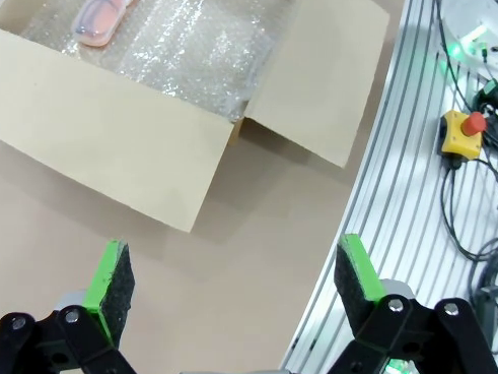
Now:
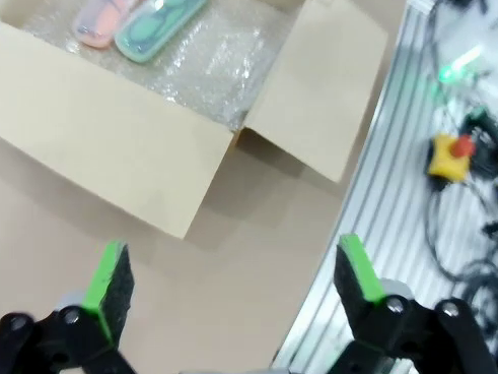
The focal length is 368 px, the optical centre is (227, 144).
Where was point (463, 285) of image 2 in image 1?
[484, 264]
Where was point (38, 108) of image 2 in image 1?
[40, 111]
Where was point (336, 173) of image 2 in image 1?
[341, 158]
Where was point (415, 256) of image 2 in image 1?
[433, 237]
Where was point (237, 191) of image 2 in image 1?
[244, 182]
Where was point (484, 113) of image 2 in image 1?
[495, 89]
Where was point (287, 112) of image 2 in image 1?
[288, 99]
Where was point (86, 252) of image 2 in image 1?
[97, 250]
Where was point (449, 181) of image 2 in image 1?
[464, 158]
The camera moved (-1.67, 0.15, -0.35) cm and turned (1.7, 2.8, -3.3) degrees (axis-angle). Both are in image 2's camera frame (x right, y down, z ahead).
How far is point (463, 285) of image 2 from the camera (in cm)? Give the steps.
Match in image 1: (484, 264)
Lens distortion: too large to triangulate
Depth ≈ 59.3 cm
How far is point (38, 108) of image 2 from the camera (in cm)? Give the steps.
Match in image 1: (40, 111)
Lens distortion: too large to triangulate
Depth ≈ 38.4 cm
